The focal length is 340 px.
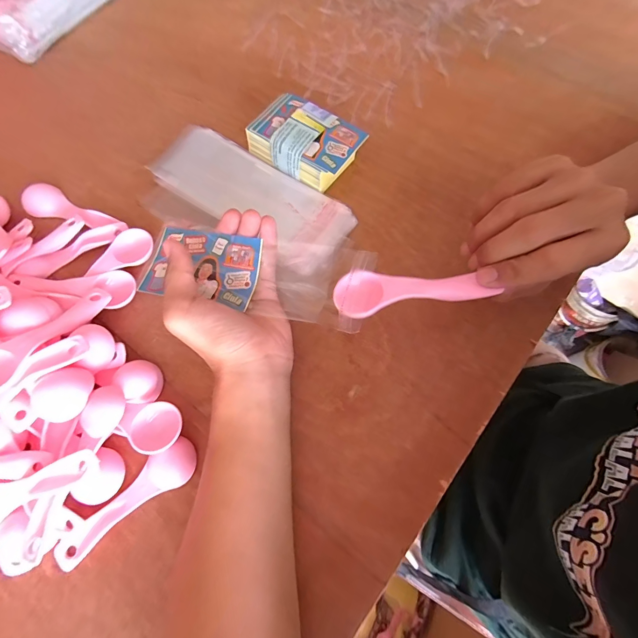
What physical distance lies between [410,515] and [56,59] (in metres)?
0.632

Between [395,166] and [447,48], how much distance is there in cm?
20.1

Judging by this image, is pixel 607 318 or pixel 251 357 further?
pixel 607 318

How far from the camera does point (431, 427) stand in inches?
10.30

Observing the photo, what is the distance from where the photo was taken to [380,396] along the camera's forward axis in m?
0.270

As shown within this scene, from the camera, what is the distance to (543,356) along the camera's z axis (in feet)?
1.779

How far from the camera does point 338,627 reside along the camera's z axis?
0.739 ft

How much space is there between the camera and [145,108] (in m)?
0.376

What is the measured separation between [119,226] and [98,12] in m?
0.362

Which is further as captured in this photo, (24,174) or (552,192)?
(24,174)

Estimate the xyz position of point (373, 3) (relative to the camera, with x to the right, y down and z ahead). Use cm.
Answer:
(7.1, -41.1, 44.2)

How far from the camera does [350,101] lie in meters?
0.380

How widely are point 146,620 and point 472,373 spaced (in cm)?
28.8

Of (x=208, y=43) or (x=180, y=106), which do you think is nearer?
(x=180, y=106)

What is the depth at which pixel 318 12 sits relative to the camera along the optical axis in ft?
1.411

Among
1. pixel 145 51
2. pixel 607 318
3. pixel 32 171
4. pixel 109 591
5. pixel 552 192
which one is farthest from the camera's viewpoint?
pixel 607 318

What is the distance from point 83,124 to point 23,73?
0.472 ft

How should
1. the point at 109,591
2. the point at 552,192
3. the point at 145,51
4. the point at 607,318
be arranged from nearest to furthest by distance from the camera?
the point at 552,192 → the point at 109,591 → the point at 145,51 → the point at 607,318

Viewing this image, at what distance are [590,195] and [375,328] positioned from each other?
0.538 feet

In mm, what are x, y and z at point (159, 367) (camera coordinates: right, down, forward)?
(-132, 41, 283)

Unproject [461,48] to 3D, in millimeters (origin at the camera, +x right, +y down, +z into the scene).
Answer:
(173, -329, 413)

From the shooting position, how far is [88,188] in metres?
0.347

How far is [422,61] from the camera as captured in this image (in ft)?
1.315
